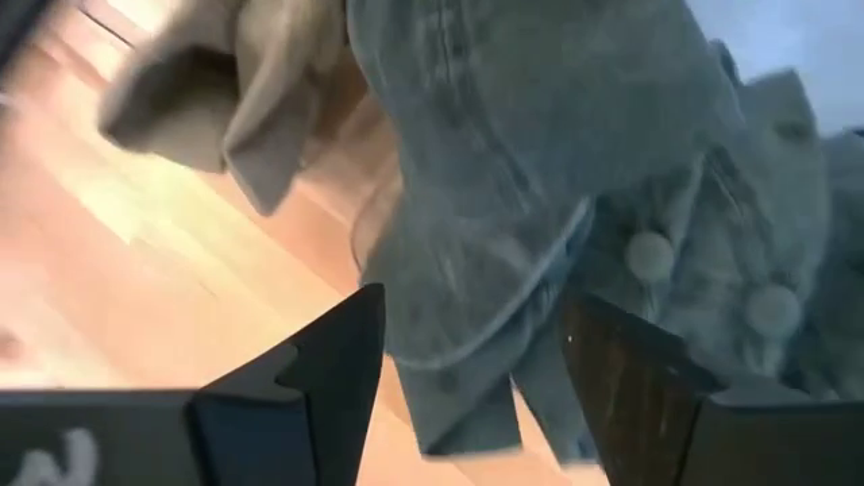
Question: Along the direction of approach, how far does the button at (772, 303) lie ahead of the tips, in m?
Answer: 0.040 m.

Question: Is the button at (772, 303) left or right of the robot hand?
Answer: right

